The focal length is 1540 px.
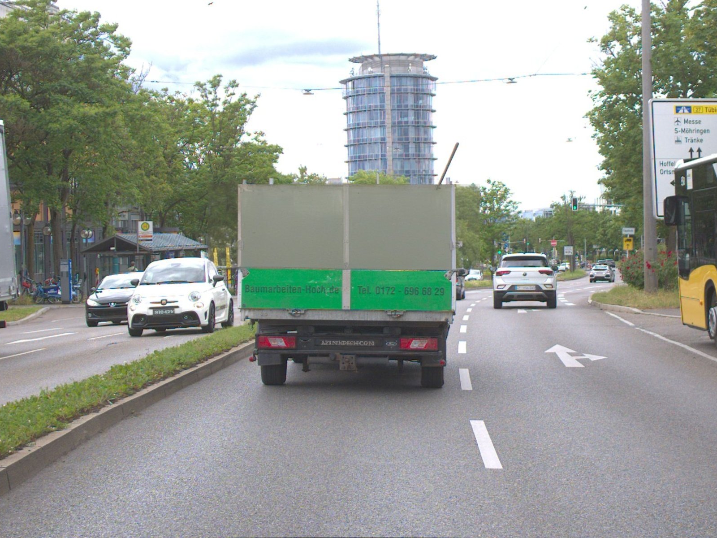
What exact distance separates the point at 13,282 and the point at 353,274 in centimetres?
1095

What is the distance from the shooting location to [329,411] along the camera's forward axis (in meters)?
14.6

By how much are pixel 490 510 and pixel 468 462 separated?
6.44ft

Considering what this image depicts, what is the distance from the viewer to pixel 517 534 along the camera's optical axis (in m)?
8.36

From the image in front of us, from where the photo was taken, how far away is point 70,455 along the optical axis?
1073cm

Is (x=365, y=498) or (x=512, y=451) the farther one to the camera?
(x=512, y=451)

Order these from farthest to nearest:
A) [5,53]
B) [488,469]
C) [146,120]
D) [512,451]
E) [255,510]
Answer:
1. [146,120]
2. [5,53]
3. [512,451]
4. [488,469]
5. [255,510]

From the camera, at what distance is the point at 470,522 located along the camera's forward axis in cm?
864

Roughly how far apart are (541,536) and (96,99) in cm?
5720

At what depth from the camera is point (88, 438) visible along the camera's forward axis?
11.3 metres

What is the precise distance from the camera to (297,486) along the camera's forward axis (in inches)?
387

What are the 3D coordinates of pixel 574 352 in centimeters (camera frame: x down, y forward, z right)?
(124, 2322, 326)

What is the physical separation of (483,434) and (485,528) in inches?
165

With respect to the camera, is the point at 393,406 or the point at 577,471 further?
the point at 393,406

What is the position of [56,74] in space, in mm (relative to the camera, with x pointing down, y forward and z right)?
(-7891, 62446, -12324)

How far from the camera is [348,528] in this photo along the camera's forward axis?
8.34 metres

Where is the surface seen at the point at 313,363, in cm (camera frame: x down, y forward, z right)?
(99, 1613, -47)

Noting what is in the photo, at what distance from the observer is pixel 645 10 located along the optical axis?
4793cm

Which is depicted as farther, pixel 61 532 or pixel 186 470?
pixel 186 470

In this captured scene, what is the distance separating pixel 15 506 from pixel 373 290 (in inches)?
250

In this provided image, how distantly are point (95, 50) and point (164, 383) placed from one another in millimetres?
55168

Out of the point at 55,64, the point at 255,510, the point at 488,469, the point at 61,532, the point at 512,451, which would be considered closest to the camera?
the point at 61,532

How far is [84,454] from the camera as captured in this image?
1110 centimetres
